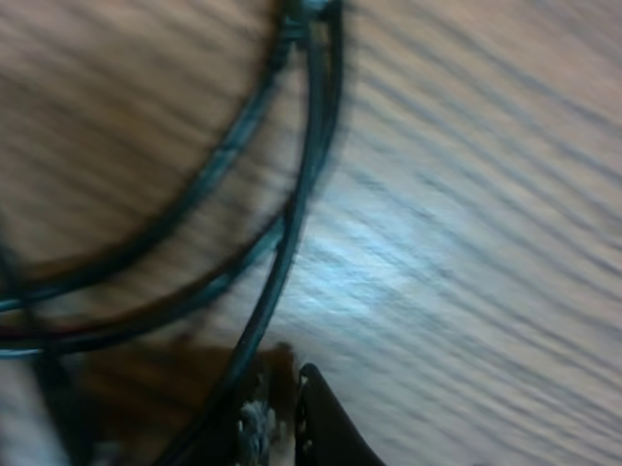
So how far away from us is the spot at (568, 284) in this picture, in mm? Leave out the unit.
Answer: 115
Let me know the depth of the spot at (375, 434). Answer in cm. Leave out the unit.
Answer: 10.4
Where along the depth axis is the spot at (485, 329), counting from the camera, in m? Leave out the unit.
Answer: 0.110
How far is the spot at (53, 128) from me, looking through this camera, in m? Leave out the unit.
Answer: 0.088
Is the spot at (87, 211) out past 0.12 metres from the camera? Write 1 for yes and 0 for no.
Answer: 0
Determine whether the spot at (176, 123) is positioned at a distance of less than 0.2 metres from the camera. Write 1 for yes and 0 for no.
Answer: 1
